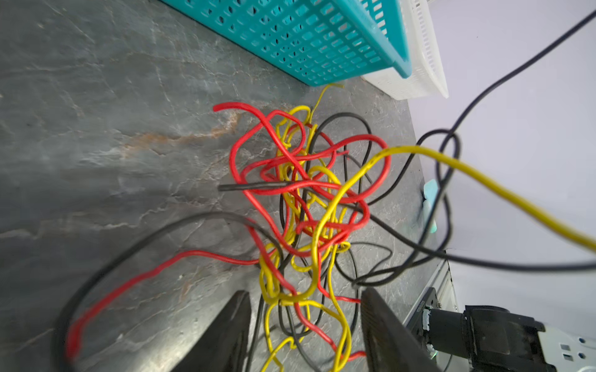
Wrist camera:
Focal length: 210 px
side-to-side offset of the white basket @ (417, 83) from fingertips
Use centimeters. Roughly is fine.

right by 22 centimeters

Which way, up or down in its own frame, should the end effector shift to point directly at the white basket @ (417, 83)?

up

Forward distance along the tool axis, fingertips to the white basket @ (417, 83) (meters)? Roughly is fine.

around 0.36 meters

